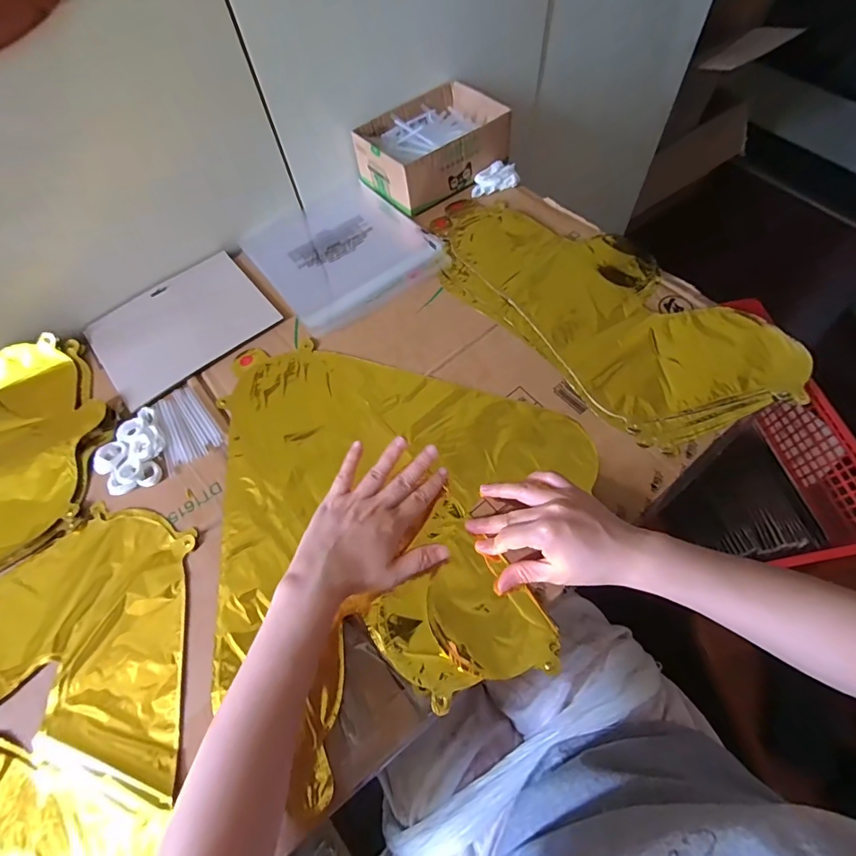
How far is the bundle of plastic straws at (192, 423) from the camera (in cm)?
46.9
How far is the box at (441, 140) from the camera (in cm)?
63.5
